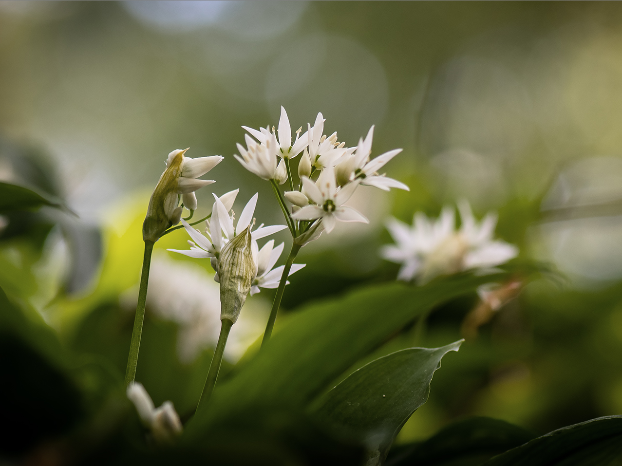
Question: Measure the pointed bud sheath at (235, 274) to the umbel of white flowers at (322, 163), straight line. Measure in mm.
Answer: Just about 30 millimetres.

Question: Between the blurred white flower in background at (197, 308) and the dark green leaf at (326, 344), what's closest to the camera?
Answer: That would be the dark green leaf.

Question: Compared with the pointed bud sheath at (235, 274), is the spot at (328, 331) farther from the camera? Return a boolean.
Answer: true

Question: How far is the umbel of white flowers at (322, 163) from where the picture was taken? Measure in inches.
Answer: Roughly 4.5 inches from the viewpoint.

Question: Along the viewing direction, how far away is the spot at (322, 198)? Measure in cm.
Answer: 10.5 centimetres or so.

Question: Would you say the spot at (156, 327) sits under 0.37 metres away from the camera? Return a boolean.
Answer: true

